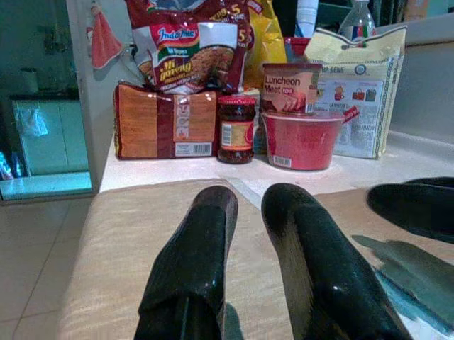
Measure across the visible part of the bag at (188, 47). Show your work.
True size ≈ 16.6 cm
Edge pixels: (137, 47), (246, 47)
Size in pixels = 246 − 137 = 109 px
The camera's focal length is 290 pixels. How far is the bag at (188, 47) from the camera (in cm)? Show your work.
Distance = focal length × true size / size in pixels = 290 × 16.6 / 109 = 44.2 cm
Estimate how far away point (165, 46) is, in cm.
42.7
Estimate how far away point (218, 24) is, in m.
0.431
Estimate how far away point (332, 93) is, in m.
0.492
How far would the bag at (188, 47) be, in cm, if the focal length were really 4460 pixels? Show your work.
Distance = focal length × true size / size in pixels = 4460 × 16.6 / 109 = 679.2 cm
